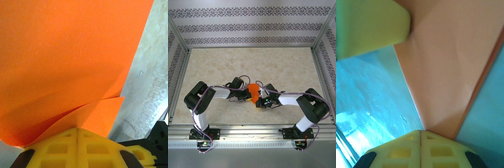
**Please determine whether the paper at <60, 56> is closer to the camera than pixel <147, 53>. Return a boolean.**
true

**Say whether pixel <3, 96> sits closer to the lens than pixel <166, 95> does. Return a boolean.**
true

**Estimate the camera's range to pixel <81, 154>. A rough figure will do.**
I'd say 6cm.

